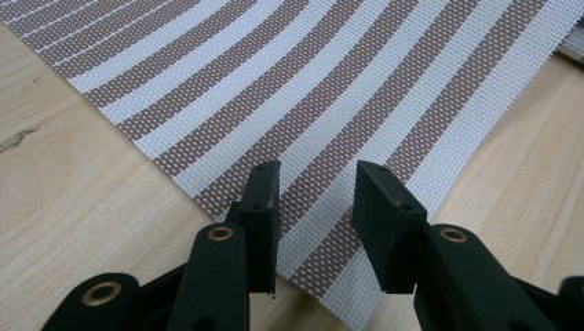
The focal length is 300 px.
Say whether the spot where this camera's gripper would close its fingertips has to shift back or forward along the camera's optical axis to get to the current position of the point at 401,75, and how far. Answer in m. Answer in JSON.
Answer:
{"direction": "forward", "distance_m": 0.027}

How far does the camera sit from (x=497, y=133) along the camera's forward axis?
136mm

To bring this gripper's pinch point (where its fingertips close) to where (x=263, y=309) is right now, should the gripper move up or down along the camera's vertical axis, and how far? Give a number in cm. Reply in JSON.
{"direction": "down", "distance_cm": 4.1}

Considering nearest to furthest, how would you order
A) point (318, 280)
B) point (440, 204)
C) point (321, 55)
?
point (318, 280)
point (440, 204)
point (321, 55)

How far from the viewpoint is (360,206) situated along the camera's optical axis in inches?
3.51

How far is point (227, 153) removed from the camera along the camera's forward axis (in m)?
0.109

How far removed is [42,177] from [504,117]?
19.8 cm

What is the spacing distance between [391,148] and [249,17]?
10.1 centimetres

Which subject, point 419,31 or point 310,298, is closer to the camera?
point 310,298

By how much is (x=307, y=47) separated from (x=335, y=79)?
2.3 cm

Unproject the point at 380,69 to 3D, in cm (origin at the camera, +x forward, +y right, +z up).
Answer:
(14.1, 4.2, 4.5)

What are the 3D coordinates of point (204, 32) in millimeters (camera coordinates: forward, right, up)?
(149, -44, 67)

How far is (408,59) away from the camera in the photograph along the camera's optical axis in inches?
5.75

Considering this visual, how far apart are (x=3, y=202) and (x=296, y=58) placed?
128mm

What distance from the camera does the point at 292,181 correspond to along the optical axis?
0.344 feet

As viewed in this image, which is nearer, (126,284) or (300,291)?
(126,284)

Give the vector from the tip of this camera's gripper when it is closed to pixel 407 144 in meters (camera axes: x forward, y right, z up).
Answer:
(0.006, 0.036, 0.016)

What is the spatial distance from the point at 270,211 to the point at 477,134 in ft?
0.349

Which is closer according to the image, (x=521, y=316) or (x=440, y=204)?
(x=521, y=316)

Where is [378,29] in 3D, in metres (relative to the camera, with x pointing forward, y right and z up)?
(0.156, 0.045, 0.071)

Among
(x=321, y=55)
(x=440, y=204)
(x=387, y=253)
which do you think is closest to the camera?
(x=387, y=253)

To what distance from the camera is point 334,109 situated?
12.6cm

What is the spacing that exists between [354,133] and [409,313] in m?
0.068

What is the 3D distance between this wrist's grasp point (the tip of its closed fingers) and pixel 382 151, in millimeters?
29

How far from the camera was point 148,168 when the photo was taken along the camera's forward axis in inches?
4.64

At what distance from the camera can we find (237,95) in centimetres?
13.0

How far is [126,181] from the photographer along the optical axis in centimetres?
11.5
